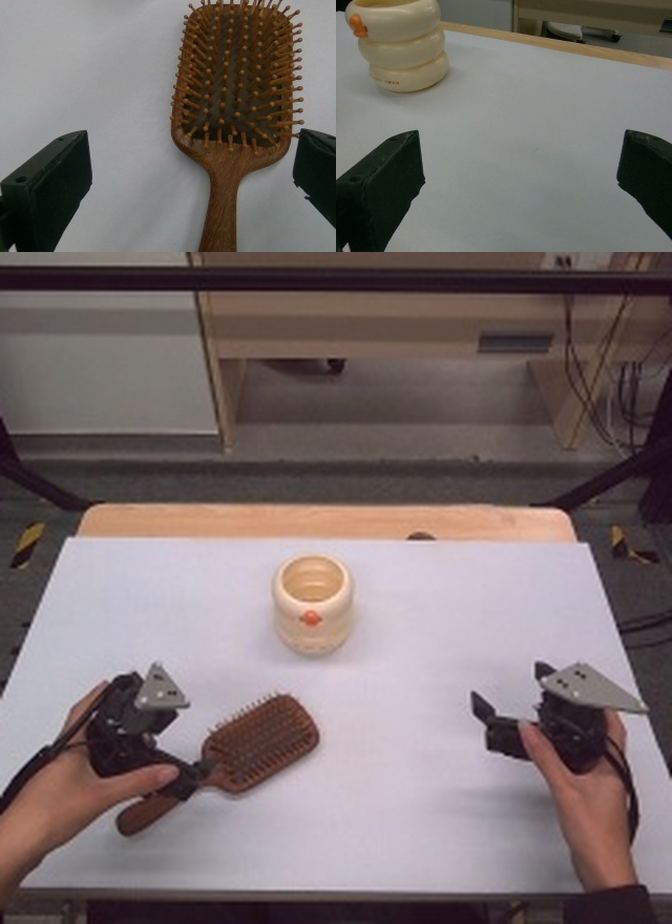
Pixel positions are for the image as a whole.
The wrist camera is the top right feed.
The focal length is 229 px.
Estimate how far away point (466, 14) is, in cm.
152.1
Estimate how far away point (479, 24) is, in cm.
153.0
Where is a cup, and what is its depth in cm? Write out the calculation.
Location: (401, 44)
Opposite edges: (358, 45), (443, 45)
Apparent size = 443 - 358 = 85 px
True size ~ 9.4 cm
Distance = focal length * true size / apparent size = 229 * 9.4 / 85 = 25.3 cm
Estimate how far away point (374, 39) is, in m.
0.24
